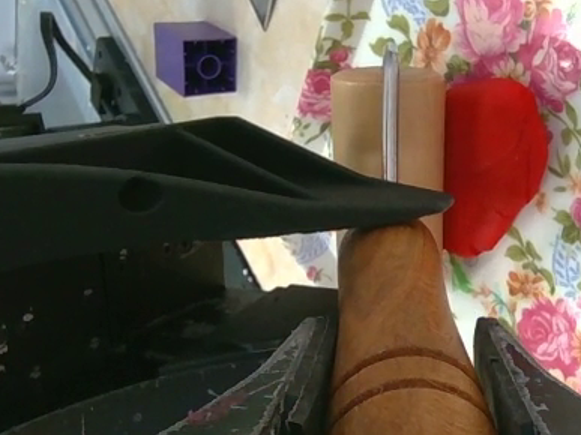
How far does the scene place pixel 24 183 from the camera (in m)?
0.142

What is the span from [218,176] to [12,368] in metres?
0.067

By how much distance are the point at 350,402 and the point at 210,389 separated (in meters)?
0.072

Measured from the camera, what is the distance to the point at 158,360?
0.176m

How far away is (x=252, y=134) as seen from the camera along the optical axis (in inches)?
8.00

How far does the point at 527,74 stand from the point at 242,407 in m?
0.162

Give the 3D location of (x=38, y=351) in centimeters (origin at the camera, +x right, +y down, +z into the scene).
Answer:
(-5.8, 3.2, 16.8)

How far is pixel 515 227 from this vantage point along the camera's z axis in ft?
0.746

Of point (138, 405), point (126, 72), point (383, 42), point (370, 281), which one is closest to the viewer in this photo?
point (370, 281)

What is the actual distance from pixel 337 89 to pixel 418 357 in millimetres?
111

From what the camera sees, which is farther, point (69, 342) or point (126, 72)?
point (126, 72)

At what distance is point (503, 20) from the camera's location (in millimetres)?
213

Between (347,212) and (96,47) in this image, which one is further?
(96,47)

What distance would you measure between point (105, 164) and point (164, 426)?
6.5 centimetres

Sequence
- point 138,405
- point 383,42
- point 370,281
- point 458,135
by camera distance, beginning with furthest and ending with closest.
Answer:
point 383,42 > point 458,135 > point 138,405 > point 370,281

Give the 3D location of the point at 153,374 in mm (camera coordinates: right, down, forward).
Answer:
(-34, 40, 175)

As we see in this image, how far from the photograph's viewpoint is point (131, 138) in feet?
0.578

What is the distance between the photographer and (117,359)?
0.184m

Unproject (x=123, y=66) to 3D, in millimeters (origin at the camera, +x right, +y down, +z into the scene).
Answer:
(-120, -112, 524)

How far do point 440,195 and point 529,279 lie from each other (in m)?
0.074

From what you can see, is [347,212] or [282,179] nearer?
[347,212]

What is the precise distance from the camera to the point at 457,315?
0.871 ft

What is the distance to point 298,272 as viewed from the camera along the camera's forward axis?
0.379 meters
